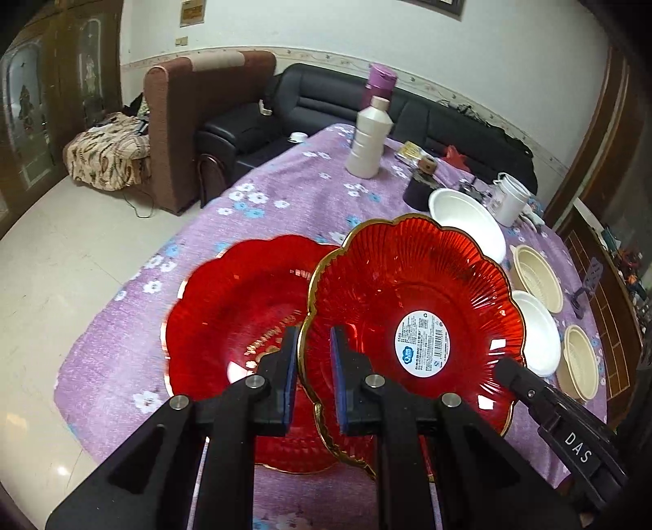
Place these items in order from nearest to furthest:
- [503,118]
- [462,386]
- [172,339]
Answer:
[462,386], [172,339], [503,118]

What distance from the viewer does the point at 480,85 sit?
1066 mm

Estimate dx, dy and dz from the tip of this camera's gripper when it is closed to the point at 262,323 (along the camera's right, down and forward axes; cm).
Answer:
(-4.8, 1.8, 9.9)

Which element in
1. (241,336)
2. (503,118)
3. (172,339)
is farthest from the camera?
(503,118)

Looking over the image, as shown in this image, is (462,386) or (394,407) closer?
(394,407)

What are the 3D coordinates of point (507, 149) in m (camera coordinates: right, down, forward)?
(1.243, -0.753, 1.118)

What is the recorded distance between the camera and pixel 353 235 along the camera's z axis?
0.141m

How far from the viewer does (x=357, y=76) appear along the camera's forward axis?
50.96 inches

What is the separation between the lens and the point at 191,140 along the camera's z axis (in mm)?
1143

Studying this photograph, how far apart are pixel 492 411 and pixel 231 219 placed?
34.0cm

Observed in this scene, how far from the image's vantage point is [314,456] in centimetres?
12.9

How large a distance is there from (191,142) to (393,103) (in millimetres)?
1198

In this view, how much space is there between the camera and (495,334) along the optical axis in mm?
148

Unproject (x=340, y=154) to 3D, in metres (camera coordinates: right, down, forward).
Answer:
(0.060, -0.254, 0.524)

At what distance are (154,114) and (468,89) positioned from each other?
189.3cm

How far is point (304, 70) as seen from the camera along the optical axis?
128.1cm

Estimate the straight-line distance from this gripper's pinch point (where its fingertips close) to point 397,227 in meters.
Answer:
0.085

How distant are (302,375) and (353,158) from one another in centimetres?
43.7

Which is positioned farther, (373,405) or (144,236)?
(144,236)

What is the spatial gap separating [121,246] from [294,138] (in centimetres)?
123.1

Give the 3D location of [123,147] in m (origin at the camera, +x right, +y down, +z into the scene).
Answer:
(-1.091, -0.683, 1.004)

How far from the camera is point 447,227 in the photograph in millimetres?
159

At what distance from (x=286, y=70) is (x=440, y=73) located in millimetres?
1034

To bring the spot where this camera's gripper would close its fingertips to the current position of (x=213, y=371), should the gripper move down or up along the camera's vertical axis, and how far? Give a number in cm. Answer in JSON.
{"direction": "down", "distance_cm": 5.0}

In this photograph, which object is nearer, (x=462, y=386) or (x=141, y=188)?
(x=462, y=386)

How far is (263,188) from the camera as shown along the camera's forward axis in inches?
14.19

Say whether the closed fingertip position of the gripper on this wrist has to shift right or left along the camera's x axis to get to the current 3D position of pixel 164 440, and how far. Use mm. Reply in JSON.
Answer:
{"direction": "left", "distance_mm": 41}
